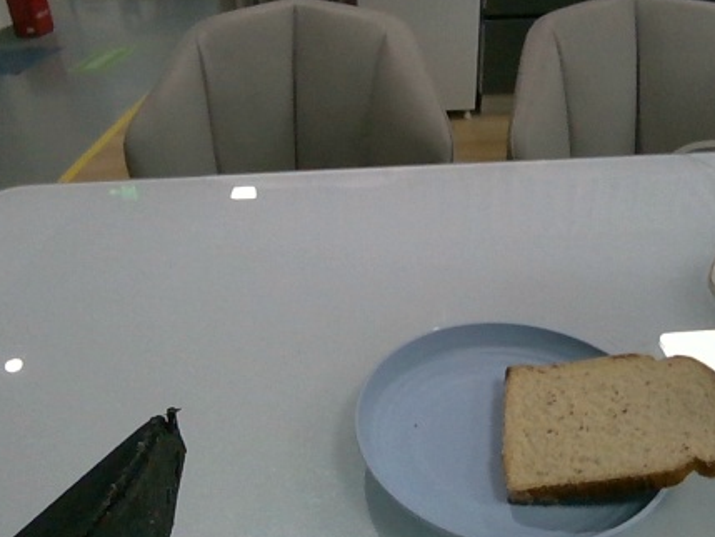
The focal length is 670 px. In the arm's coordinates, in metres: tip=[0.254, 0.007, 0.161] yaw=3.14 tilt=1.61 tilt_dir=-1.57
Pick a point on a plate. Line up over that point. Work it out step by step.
Plate: pixel (425, 431)
Going straight down, the gripper lands: below the picture
Error right in the picture ~ 0.033 m
Error up in the picture ~ 0.261 m
Picture right, in the arm's axes = (cos(yaw), sin(yaw)) = (cos(3.14), sin(3.14)) = (-1.000, 0.002)
Picture up, in the arm's axes = (-sin(yaw), cos(yaw)) = (-0.002, -1.000)
Move = error right * picture right + error up * picture up = 0.033 * (-1.000, 0.002) + 0.261 * (-0.002, -1.000) = (-0.034, -0.261) m
Goal = tip + move = (0.254, 0.007) + (-0.034, -0.261) = (0.220, -0.254) m
Distance to move = sqrt((-0.034)**2 + (-0.261)**2) = 0.263 m
Lined up to begin with (within 0.02 m)? 0.263 >= 0.02, so no
